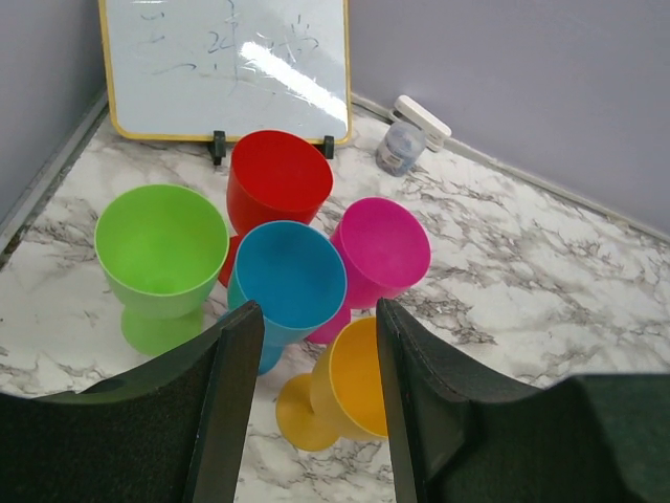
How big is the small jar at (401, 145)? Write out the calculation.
True span ≈ 7.5 cm
Edge pixels: (386, 171), (414, 126)
Span in the image = √((414 - 386)² + (171 - 126)²) = 53 px
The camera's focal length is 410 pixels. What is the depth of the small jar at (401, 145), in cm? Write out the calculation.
Depth = focal length × true span / span in the image = 410 × 7.5 / 53 = 58.0 cm
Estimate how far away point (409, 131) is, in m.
0.583
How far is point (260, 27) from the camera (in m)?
0.504
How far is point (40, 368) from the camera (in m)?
0.346
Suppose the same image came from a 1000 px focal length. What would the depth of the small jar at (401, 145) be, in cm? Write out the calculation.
Depth = focal length × true span / span in the image = 1000 × 7.5 / 53 = 141.5 cm
